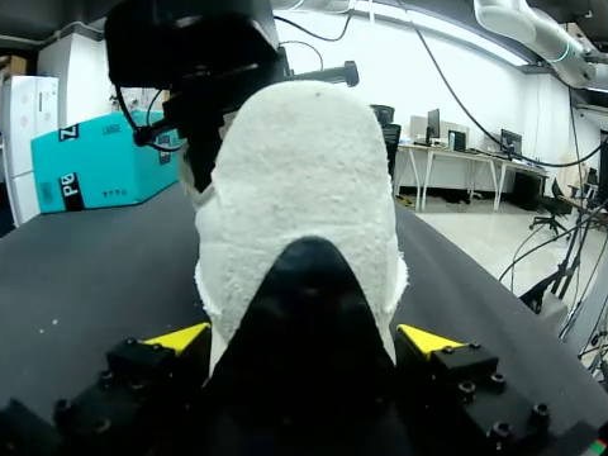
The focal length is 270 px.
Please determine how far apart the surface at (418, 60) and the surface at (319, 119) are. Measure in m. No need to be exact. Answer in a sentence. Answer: The distance of the surface at (418, 60) from the surface at (319, 119) is about 3.8 meters.
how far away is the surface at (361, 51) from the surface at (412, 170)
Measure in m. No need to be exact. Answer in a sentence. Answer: Going straight from the surface at (412, 170) to the surface at (361, 51) covers 1.7 meters.
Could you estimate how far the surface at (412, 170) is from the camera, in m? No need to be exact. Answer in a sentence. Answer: The depth of the surface at (412, 170) is 3.3 meters.
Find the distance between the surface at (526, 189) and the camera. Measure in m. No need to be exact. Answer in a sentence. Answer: The picture puts the surface at (526, 189) at a depth of 3.0 meters.
